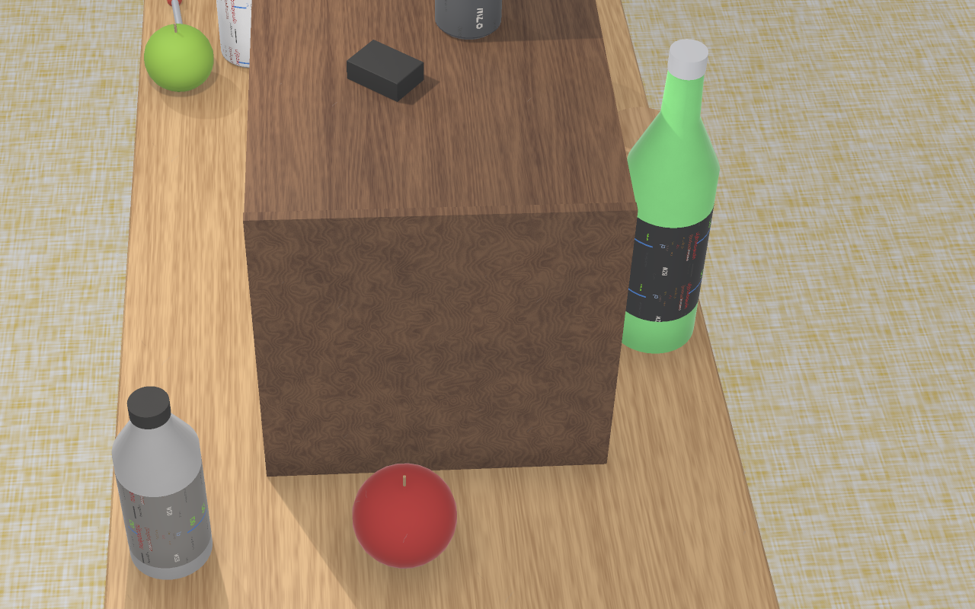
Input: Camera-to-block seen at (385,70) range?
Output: That's 1.32 meters.
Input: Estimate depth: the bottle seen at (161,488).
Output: Estimated at 1.27 meters.
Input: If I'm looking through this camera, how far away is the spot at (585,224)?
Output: It's about 1.25 meters away.
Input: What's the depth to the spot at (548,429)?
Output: About 1.41 meters.
